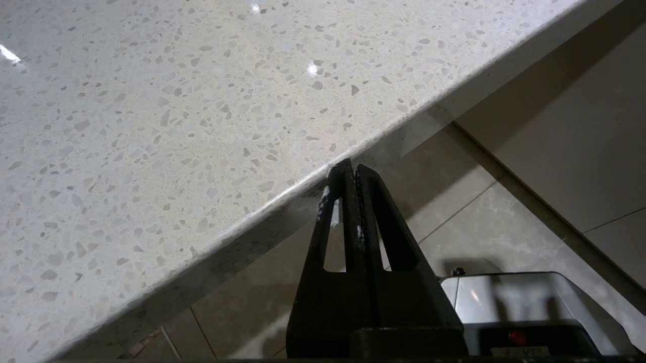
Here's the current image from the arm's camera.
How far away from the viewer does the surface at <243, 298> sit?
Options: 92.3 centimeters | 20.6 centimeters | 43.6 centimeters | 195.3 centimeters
92.3 centimeters
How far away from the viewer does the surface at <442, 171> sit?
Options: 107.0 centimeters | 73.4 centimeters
107.0 centimeters
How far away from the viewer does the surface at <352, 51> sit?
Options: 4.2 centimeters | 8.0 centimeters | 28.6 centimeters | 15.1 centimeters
15.1 centimeters
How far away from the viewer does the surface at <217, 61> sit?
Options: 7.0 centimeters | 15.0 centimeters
15.0 centimeters
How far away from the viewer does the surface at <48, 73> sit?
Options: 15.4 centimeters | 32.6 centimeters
15.4 centimeters
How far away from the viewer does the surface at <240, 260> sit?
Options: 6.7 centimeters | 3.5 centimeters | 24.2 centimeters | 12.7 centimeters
12.7 centimeters
